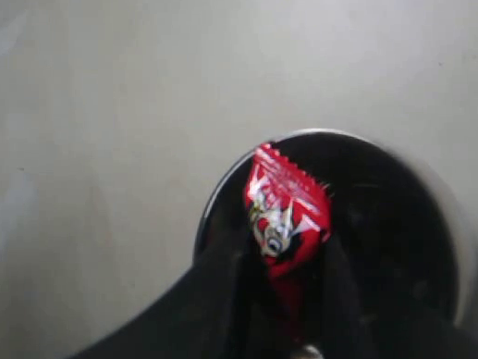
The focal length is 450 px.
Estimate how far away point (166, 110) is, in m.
0.235
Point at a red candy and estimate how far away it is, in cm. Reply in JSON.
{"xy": [287, 204], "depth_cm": 9.5}
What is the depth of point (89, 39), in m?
0.268
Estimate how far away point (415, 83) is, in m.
0.189
